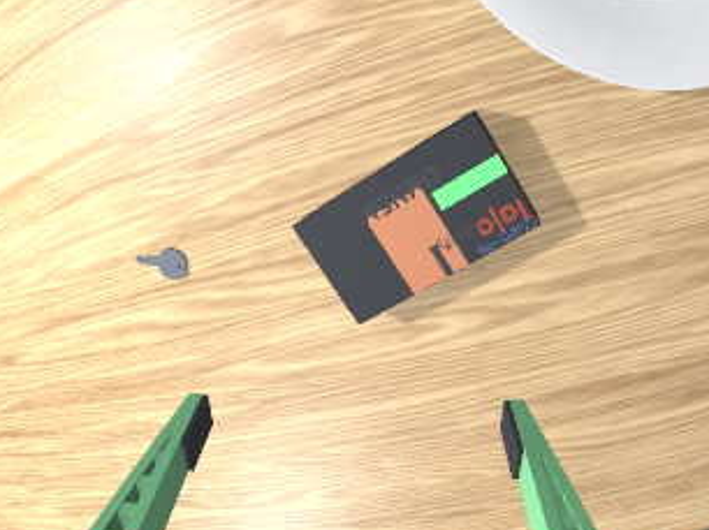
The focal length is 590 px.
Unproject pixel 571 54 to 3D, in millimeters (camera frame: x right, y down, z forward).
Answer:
(121, -119, 299)

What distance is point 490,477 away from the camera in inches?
16.77

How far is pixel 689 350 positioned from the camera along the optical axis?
35.8 cm

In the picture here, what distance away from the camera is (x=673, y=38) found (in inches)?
11.41

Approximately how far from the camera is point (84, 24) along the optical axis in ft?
1.26

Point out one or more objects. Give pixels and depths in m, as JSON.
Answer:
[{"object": "box", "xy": [418, 218], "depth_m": 0.341}, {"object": "key", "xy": [167, 262], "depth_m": 0.424}]

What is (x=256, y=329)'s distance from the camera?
428 mm

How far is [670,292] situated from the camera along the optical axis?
1.147ft

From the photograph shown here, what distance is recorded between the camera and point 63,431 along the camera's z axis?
523 mm

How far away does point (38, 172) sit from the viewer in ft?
1.42
